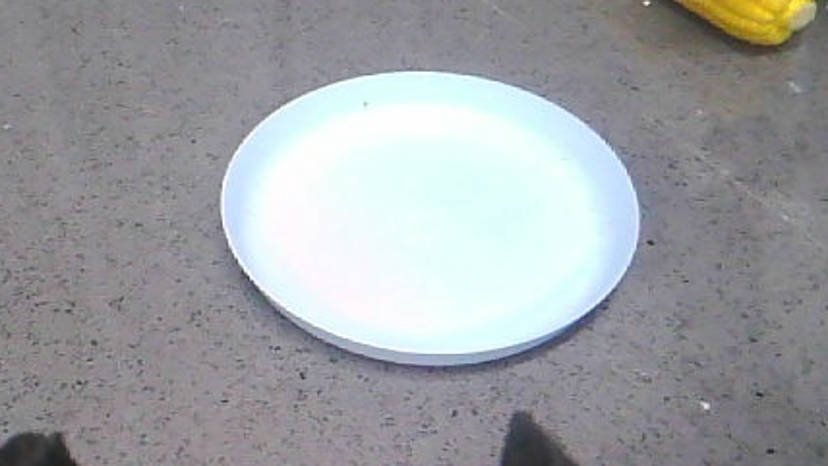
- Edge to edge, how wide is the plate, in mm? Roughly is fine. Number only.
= 180
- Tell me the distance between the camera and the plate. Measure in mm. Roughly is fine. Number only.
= 433
